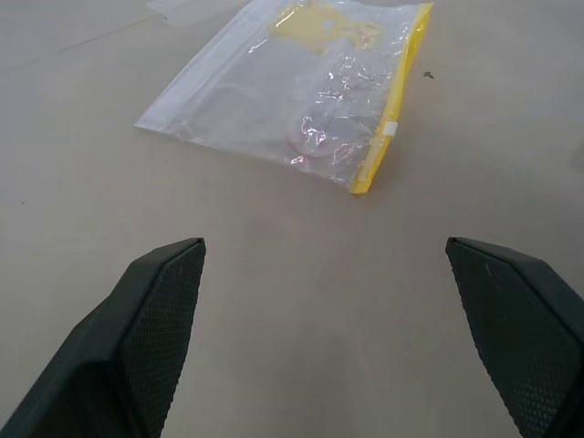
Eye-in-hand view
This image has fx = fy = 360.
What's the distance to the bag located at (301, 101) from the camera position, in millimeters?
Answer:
204
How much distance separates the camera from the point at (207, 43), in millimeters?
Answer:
240
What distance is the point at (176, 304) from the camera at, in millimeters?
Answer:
78
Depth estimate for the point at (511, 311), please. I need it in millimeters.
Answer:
72
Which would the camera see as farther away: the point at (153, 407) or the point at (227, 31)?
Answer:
point at (227, 31)
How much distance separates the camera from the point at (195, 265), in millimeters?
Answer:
92
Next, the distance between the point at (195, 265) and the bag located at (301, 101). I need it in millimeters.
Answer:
141
